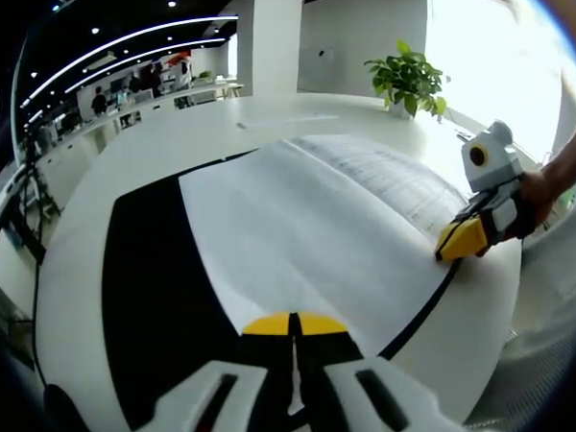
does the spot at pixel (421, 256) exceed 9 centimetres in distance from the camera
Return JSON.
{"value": true}
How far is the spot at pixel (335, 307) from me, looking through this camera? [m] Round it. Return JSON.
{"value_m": 0.12}
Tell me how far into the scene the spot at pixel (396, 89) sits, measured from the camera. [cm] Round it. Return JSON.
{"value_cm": 63}
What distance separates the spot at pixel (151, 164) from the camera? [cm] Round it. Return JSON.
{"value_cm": 30}
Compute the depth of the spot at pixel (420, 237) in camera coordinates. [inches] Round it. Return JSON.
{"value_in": 6}
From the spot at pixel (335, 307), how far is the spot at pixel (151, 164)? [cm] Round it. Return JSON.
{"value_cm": 37}
